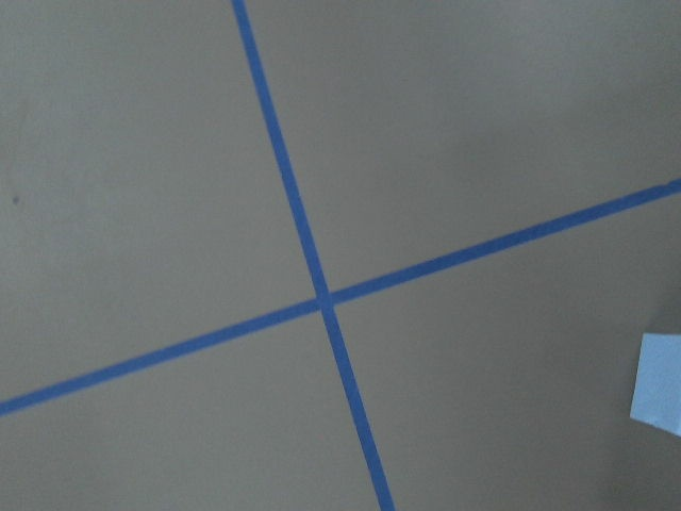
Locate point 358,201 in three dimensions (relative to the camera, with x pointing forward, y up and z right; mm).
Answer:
(368, 42, 13)

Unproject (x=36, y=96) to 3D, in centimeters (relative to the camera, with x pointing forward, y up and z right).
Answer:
(39.0, 12.8, -24.1)

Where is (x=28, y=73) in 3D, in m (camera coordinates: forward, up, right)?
(0.392, 0.146, -0.249)

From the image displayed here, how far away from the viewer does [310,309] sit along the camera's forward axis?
363mm

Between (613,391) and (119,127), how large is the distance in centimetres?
41.4

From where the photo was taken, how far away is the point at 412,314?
0.359m

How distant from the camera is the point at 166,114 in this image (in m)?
0.382

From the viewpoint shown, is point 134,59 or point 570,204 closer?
point 570,204

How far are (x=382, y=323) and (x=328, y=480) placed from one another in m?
0.118

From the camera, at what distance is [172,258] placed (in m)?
0.373

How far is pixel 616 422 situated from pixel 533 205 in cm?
16.2

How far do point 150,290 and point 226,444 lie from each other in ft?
0.417

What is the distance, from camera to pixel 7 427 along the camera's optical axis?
370mm

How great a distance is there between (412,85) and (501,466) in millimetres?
284

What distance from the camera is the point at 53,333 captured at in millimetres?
373

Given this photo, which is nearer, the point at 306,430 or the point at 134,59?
the point at 306,430

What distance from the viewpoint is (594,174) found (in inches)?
14.14

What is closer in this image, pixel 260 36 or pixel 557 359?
pixel 557 359

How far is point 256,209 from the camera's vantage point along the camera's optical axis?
372 mm

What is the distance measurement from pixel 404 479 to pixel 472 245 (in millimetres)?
174

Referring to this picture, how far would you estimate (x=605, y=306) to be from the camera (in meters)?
0.351
